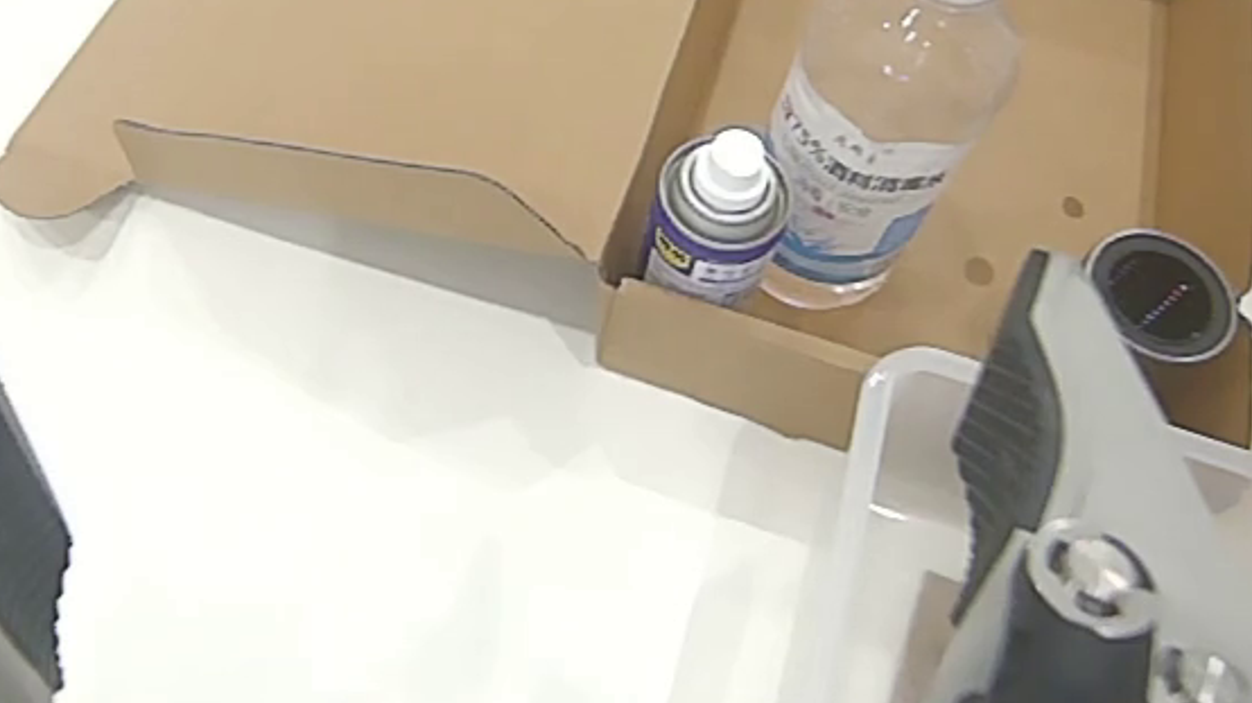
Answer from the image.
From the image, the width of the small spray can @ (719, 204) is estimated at 4 cm.
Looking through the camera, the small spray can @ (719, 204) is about 34 cm away.
